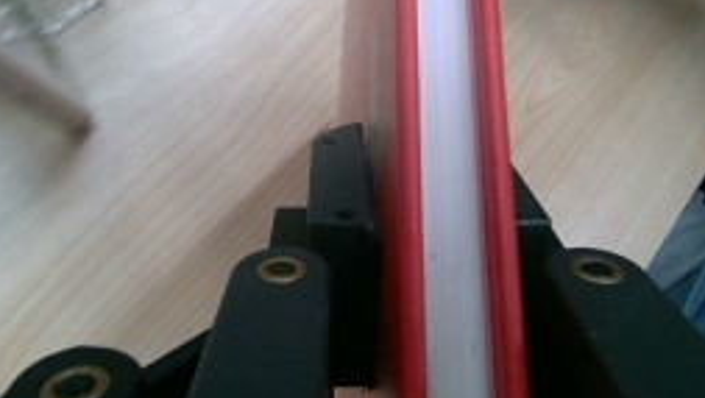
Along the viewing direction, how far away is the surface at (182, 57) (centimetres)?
31.0 centimetres
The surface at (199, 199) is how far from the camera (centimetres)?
30.3 centimetres
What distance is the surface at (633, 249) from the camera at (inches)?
15.4 inches
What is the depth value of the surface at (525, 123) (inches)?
14.8 inches
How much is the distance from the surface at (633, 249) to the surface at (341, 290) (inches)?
14.1 inches
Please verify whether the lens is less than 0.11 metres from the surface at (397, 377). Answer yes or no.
yes
